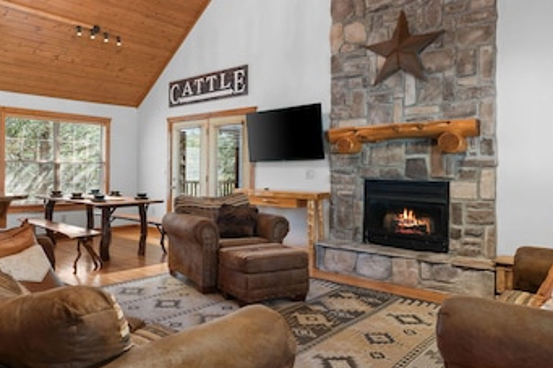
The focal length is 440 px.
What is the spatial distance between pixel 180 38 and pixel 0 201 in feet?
14.4

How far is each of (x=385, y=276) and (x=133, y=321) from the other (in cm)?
340

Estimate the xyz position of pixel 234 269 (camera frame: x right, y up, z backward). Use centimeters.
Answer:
(-38, -71, -367)

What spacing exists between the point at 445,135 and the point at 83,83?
18.3 ft

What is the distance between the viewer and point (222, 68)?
6695 millimetres

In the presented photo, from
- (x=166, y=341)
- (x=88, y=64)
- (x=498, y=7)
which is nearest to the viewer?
(x=166, y=341)

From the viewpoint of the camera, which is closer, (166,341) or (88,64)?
(166,341)

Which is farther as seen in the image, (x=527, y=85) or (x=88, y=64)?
(x=88, y=64)

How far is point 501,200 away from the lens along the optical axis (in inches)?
180

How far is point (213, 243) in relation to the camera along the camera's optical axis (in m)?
3.87

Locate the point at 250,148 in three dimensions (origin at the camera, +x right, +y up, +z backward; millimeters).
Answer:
(-413, 518, -6215)

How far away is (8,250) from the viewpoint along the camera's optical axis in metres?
2.21

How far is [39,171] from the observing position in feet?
23.0

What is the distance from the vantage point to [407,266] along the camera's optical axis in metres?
4.64

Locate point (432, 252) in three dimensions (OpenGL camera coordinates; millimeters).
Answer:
(1532, -680, -4824)

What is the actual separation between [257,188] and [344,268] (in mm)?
1837

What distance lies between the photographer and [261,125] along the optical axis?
19.9 ft

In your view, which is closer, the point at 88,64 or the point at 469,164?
the point at 469,164

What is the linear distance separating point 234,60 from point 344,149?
7.89 ft

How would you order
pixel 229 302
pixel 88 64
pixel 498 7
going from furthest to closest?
pixel 88 64
pixel 498 7
pixel 229 302

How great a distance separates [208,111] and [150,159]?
180cm

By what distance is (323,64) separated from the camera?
5.65 metres

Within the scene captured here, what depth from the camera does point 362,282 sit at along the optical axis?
478 centimetres
